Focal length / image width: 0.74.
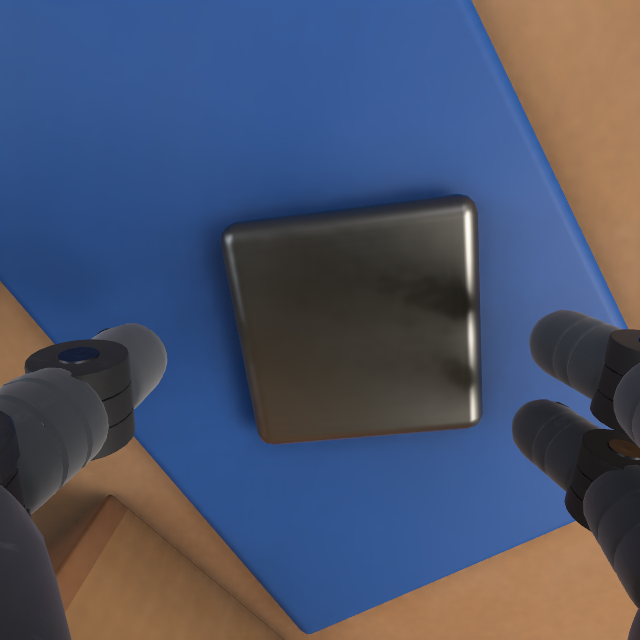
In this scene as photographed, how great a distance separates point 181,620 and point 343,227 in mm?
191

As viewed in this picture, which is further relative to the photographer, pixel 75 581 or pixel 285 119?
pixel 75 581

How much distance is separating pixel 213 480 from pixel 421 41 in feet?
0.620

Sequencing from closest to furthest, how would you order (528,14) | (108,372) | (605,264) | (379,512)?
(108,372), (528,14), (605,264), (379,512)

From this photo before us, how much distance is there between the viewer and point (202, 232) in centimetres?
17.7

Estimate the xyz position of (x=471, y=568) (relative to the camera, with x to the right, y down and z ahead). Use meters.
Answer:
(0.075, 0.124, 0.239)

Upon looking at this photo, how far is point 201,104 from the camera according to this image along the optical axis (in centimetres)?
16.3

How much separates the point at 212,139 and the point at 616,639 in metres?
0.310

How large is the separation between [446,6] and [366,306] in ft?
0.322

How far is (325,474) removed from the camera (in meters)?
0.209

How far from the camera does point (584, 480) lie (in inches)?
5.01

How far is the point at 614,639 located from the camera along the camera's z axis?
24.9 cm

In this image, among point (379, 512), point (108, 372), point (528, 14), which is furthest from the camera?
point (379, 512)

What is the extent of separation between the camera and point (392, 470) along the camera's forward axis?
207 mm

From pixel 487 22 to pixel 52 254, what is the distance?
0.177 metres

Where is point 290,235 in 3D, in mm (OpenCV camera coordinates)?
(-10, -29, 162)

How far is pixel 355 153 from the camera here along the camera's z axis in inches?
6.52

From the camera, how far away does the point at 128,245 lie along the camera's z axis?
0.180 meters

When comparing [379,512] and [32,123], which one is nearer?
[32,123]

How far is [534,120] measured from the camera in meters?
0.171

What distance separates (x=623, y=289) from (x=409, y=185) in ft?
0.320

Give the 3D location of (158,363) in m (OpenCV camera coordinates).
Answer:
(-0.049, 0.013, 0.146)

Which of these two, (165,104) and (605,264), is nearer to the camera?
(165,104)
